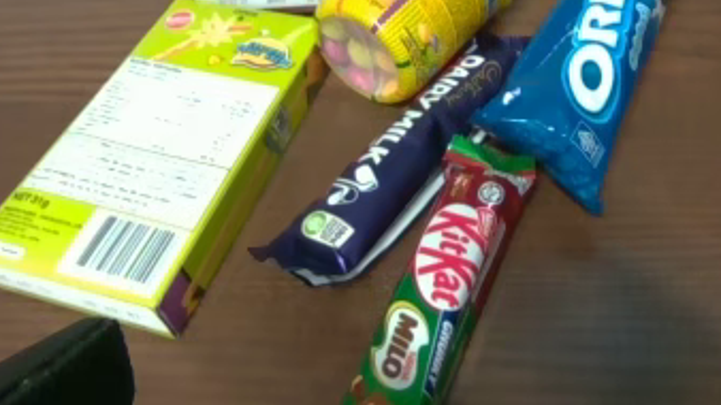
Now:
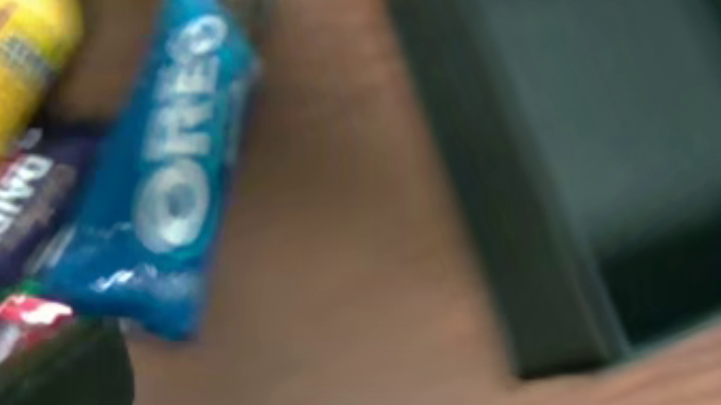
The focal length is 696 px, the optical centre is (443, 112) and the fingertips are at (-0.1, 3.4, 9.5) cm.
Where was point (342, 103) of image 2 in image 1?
out of view
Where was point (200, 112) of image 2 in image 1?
[610, 17]
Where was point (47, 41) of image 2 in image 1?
out of view
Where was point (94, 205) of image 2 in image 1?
[524, 65]
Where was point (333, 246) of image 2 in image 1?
out of view
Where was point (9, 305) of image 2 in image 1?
[450, 156]
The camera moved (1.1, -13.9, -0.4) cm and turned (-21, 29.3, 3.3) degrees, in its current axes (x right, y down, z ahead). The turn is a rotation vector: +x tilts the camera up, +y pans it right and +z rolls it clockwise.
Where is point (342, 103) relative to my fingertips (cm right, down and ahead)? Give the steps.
Same point in image 1: out of view, so can't triangulate
Depth ≈ 31.5 cm
Right of the camera = (x − centre x) × depth ÷ focal length = (342 − 443) × 31.5 ÷ 696 = -4.6 cm
Down from the camera = (y − centre y) × depth ÷ focal length = (103 − 112) × 31.5 ÷ 696 = -0.4 cm
Offset = (right, down, depth) − fingertips = (-4.6, -0.4, 31.5) − (-0.1, 3.4, 9.5) = (-4.5, -3.8, 22.0) cm
If I closed now, would that point be between the fingertips? no
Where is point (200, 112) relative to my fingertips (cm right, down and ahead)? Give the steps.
Same point in image 1: (610, 17)
Lens distortion: small
Corrected for the turn = (610, 17) rotated by (21, -29.3, -3.3) degrees = (224, -279)
Shift in y = -279 − 112 = -391 px
Pixels from centre = -279 − 112 = -391 px
Depth = (focal length × move down − pixels from centre × move ahead) ÷ shift = (696 × (-13.9) − (-391) × (-0.4)) ÷ (-391) = (-9674.4 − 156.4) ÷ (-391) = -9830.8 ÷ (-391) = 25.1 cm
Right of the camera = (x − centre x) × depth ÷ focal length = (200 − 443) × 25.1 ÷ 696 = -8.8 cm
Down from the camera = (y − centre y) × depth ÷ focal length = (112 − 112) × 25.1 ÷ 696 = 0.0 cm
Offset = (right, down, depth) − fingertips = (-8.8, 0.0, 25.1) − (-0.1, 3.4, 9.5) = (-8.7, -3.4, 15.6) cm
If I closed now, would that point be between the fingertips? no
